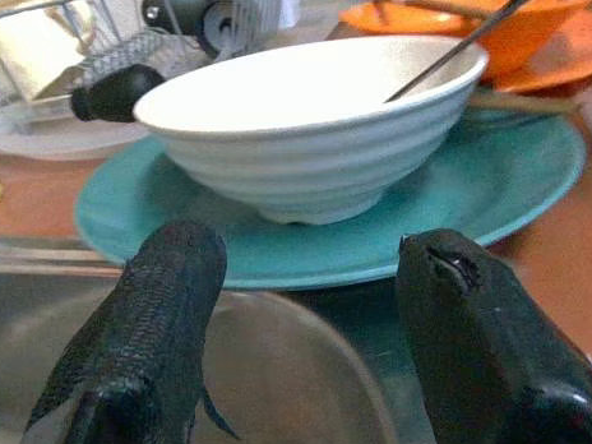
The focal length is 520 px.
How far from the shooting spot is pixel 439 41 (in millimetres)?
264

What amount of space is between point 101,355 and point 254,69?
274mm

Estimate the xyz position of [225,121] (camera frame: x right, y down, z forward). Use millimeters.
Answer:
(-42, -59, 298)

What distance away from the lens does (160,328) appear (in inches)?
2.60

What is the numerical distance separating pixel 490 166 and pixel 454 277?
190mm

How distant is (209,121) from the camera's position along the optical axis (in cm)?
29.1

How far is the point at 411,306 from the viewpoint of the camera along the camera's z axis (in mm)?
95

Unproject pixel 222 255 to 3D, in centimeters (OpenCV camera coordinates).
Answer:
(-1.5, 0.7, 10.3)

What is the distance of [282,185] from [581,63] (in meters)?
0.297

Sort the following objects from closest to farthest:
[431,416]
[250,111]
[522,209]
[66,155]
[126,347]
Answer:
[126,347], [431,416], [522,209], [250,111], [66,155]

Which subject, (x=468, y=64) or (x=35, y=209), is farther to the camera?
(x=35, y=209)

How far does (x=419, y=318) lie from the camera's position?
0.091 meters

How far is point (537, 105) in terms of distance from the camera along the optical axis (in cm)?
25.1

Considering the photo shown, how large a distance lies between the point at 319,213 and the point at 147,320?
0.170 m

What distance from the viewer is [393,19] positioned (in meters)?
0.438

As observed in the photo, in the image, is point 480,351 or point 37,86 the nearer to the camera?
point 480,351

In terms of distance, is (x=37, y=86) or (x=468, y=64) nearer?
(x=468, y=64)

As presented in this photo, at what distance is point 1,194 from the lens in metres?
0.379

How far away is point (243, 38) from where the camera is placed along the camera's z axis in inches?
21.18

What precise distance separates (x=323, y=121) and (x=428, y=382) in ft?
0.343

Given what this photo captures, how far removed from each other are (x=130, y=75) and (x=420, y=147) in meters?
0.262

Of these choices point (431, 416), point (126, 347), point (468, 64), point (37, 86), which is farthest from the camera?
point (37, 86)

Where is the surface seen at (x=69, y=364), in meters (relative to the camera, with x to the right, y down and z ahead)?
(-0.028, 0.018, 0.063)
